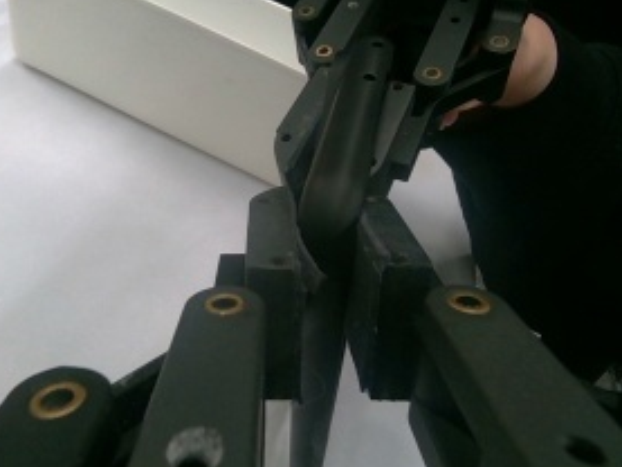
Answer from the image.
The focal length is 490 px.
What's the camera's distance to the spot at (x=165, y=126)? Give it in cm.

About 35.1 cm from the camera.

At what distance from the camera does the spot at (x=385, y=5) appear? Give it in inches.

Around 7.1 in.

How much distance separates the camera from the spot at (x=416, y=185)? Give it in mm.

The camera is 432 mm from the spot at (x=416, y=185).

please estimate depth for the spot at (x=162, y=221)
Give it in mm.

It's 299 mm away.

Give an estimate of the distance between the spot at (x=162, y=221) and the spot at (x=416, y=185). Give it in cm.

I'd say 22.9 cm.

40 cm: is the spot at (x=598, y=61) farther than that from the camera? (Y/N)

N.

